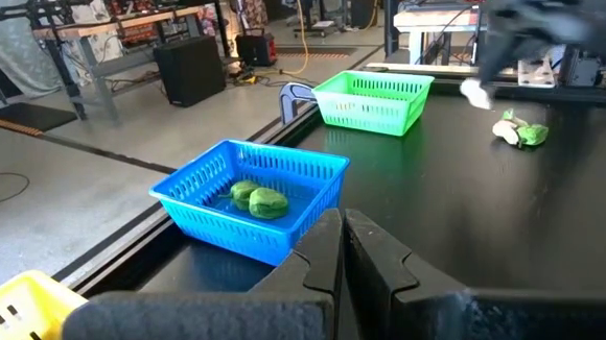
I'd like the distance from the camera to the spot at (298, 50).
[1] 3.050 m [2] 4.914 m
2
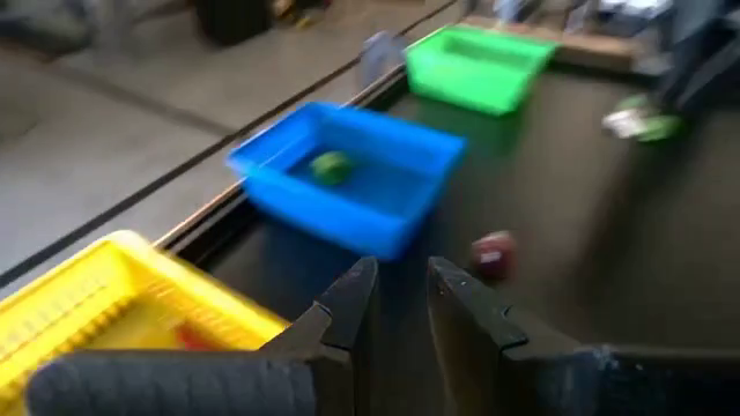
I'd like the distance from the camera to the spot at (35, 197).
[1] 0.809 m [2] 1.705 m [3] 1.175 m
2
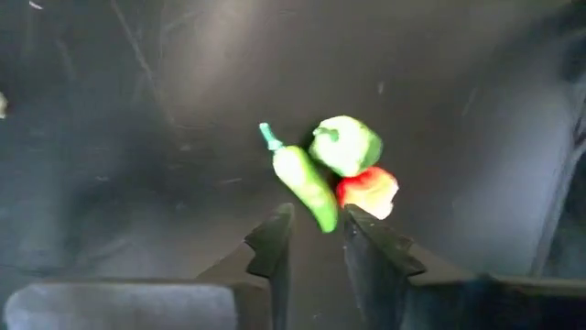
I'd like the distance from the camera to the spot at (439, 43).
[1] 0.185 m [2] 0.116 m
1
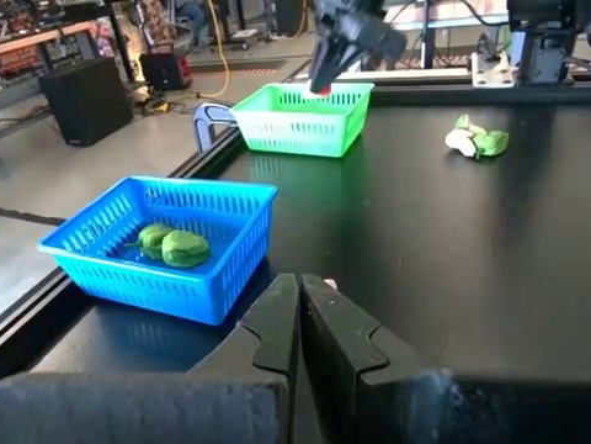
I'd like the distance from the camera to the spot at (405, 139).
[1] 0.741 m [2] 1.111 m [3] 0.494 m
3
